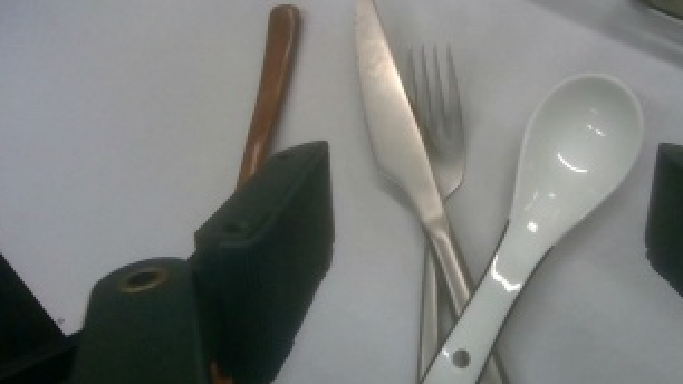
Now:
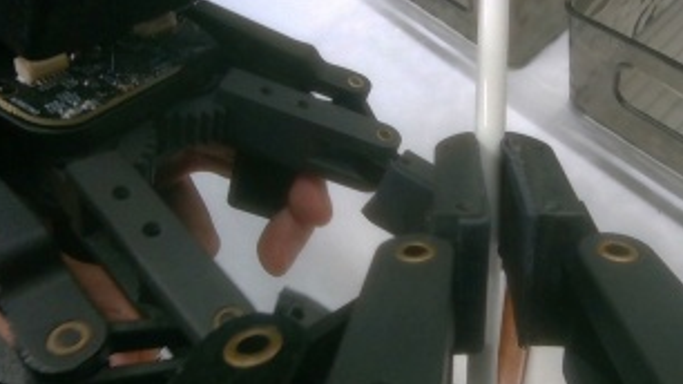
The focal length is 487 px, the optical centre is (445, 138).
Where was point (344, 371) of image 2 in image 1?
on the gripper
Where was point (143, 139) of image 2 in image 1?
out of view
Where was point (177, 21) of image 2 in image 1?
out of view
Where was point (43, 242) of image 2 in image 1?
out of view
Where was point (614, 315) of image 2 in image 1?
on the gripper
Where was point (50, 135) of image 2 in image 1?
out of view
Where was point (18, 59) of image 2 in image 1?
out of view
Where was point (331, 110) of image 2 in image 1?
out of view
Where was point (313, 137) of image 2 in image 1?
out of view
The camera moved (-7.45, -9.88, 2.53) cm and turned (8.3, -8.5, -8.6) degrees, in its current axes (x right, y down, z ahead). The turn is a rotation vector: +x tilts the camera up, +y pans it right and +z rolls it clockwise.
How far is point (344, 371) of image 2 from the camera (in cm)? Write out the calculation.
In image 1: it moves with the camera, so can't triangulate
Estimated depth ≈ 4.7 cm
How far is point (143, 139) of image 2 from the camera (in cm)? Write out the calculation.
In image 1: out of view, so can't triangulate
Estimated depth ≈ 11.2 cm
